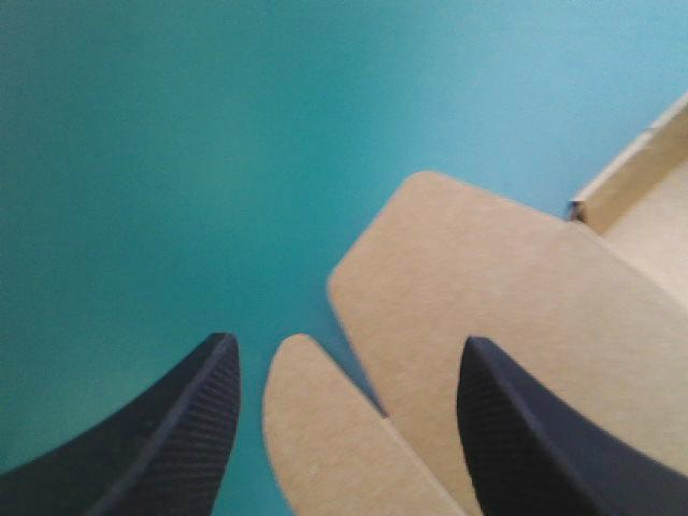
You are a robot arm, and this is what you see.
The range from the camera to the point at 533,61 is 19 inches.
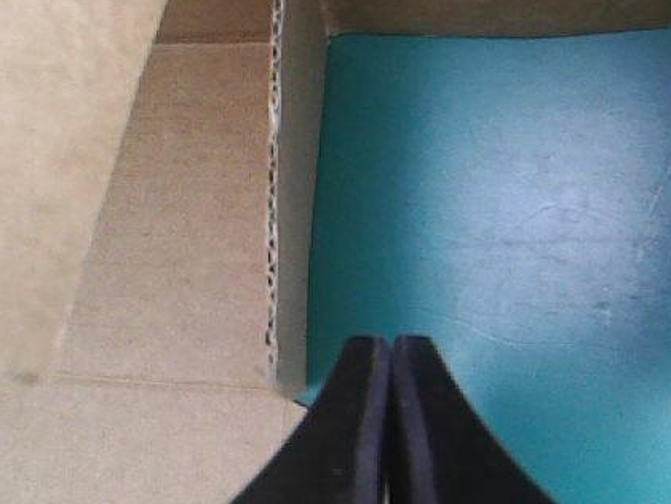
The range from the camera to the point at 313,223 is 9 inches.
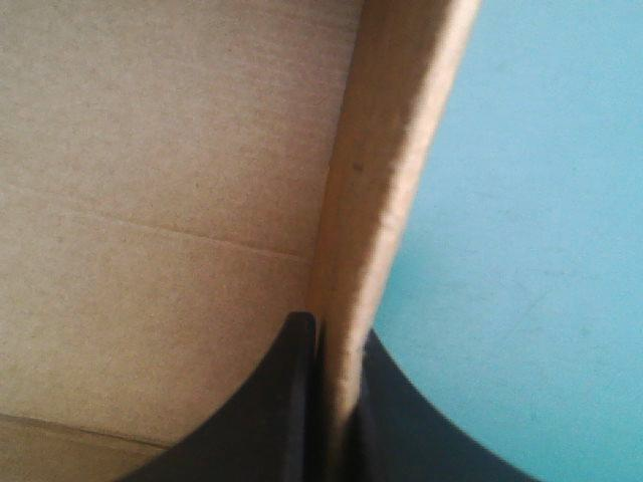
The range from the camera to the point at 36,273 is 7 inches.
